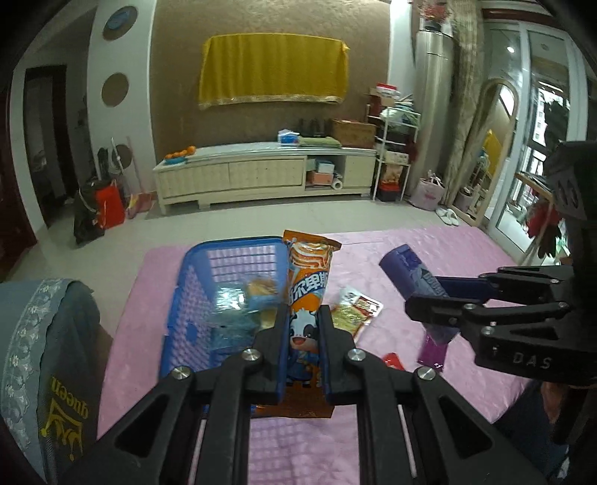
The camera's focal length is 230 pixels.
please estimate depth for point (181,119)
Use cm. Return JSON.
=> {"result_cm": 129.2}
what is distance of point (207,395) to the camera
Use cm. Return JSON.
=> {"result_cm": 6.1}
how far is it point (181,119) to point (207,395)
Use cm. Return JSON.
=> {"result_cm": 179.9}
camera to point (139,91) distance pls
Use cm. Return JSON.
=> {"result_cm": 100.7}
What's the depth to point (182,217) (cm)? Return JSON.
=> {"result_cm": 136.4}
camera to point (275,439) distance pls
Use cm. Return JSON.
=> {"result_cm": 20.3}
What's the range from the camera to point (106,249) (cm)? Return JSON.
=> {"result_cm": 106.2}
How distant is point (139,91) from point (106,249) (cm)? Return JSON.
=> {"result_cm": 112.9}
